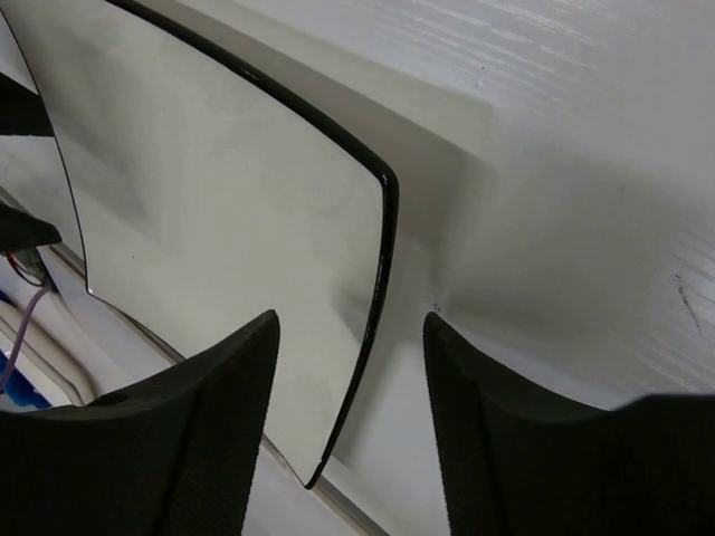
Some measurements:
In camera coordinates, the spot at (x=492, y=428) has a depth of 7 centimeters.
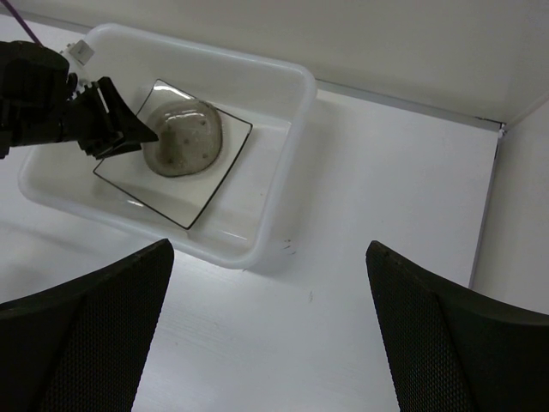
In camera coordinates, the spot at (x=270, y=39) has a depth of 57 centimeters.
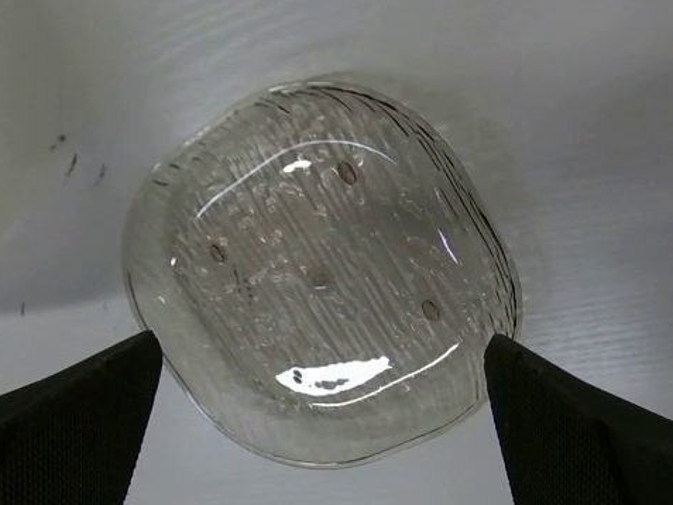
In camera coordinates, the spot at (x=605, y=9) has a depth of 18 centimeters.
